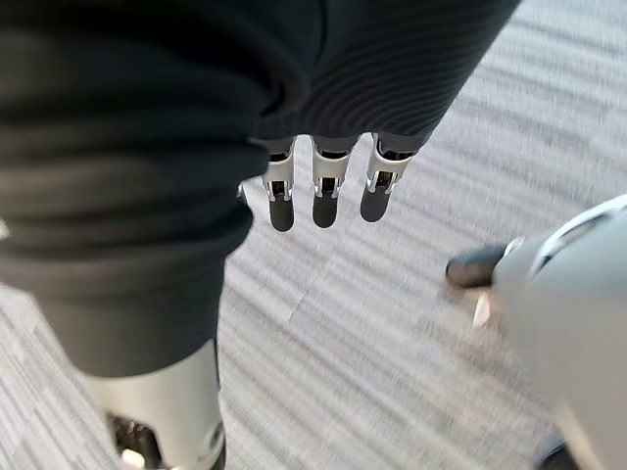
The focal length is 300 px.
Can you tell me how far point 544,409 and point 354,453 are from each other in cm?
33.9

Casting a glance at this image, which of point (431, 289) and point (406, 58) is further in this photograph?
point (431, 289)

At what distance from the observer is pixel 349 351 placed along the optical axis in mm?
595

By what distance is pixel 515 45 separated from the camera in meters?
0.540

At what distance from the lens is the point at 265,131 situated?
8.5 cm

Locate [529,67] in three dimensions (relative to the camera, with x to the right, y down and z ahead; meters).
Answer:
(0.403, -0.329, 0.529)

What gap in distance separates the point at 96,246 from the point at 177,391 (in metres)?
0.035

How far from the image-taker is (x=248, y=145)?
0.060 m

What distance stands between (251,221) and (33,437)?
4.446 feet

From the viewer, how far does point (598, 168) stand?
476 mm

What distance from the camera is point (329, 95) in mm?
71

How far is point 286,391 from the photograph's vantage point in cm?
63.6

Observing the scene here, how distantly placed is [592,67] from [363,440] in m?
0.785

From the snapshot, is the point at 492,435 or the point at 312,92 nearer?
the point at 312,92

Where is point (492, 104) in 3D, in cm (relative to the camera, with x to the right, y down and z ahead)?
(34.4, -26.7, 54.7)

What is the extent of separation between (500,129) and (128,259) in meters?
0.654

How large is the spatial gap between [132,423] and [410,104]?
0.099m

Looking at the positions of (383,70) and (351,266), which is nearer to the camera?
(383,70)

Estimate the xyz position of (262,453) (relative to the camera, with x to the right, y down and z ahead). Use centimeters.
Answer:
(-9.7, 44.9, 64.7)

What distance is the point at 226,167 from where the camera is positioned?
5.5cm

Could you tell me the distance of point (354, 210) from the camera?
612 millimetres
